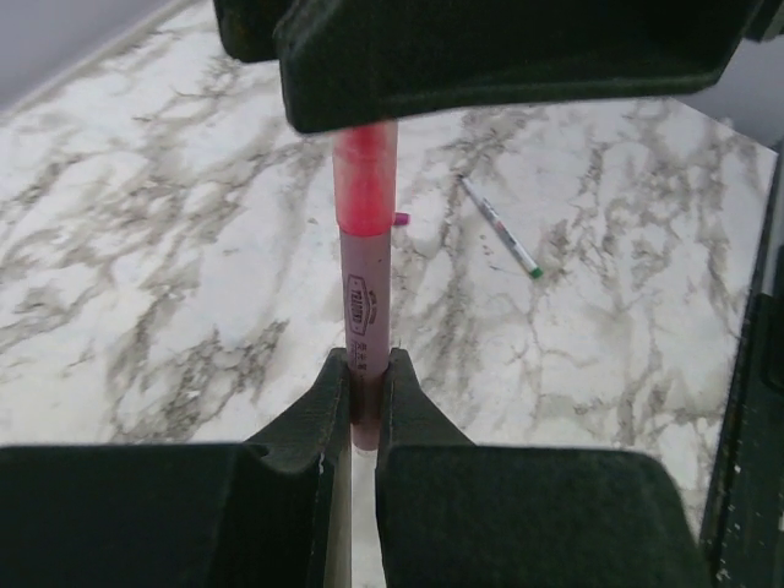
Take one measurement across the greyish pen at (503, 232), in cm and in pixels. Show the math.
Actual span ≈ 13.8 cm
Edges: (458, 175), (538, 277)
Apparent span = sqrt((538 - 458)^2 + (277 - 175)^2) = 130 px
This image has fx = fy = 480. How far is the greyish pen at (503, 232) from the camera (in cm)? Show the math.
Distance from the camera = focal length * actual span / apparent span = 480 * 13.8 / 130 = 51.0 cm
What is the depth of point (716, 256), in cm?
52.5
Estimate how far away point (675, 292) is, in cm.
49.2
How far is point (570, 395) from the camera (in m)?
0.419
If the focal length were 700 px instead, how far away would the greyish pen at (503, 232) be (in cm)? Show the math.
Distance from the camera = focal length * actual span / apparent span = 700 * 13.8 / 130 = 74.3 cm
